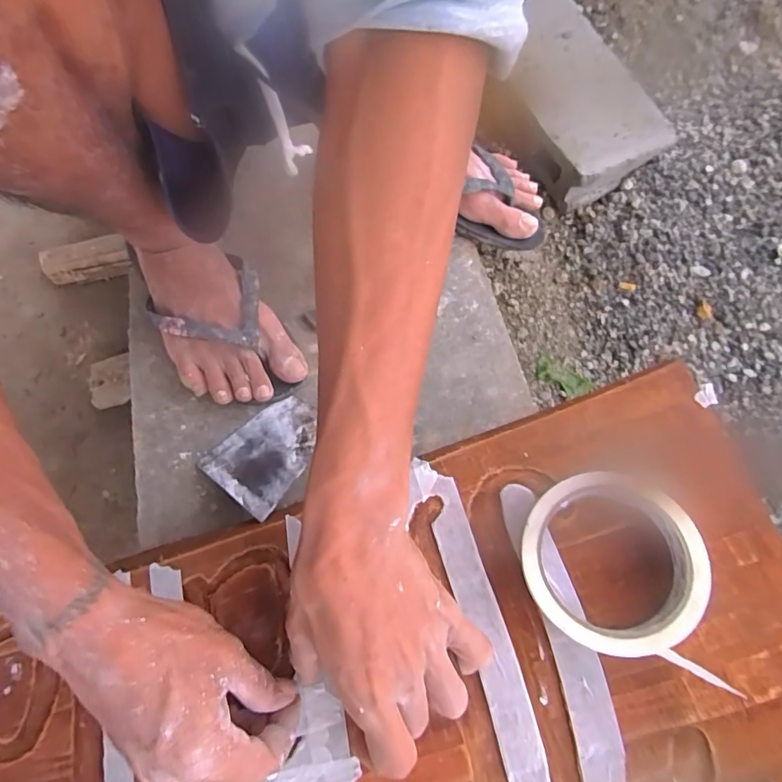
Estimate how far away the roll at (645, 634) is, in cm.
28.7
